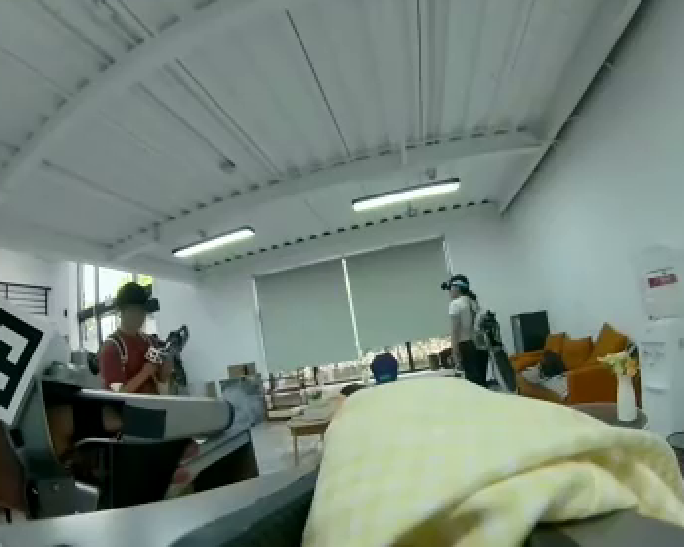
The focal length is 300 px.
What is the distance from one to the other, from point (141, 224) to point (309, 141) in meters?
2.418

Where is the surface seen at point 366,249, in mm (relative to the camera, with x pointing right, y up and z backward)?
(389, 384, -4803)

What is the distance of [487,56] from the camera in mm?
1844

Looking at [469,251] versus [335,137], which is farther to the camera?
[469,251]

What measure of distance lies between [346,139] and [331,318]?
2.894m

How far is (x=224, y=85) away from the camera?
1956 millimetres

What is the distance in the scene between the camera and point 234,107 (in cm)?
217.6

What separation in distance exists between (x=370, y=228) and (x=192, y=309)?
3686mm

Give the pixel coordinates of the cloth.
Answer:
(431, 486)

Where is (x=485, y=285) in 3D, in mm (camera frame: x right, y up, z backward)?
(2163, -135, -4220)

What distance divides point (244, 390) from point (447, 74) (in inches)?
192.36

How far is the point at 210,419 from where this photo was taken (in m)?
0.196

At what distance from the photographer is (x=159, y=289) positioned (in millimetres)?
5910

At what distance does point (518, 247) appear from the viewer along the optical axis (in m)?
3.929

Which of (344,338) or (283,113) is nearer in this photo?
(283,113)

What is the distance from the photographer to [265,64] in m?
1.853

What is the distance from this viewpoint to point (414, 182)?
3644 millimetres

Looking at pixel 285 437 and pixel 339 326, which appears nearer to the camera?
pixel 285 437
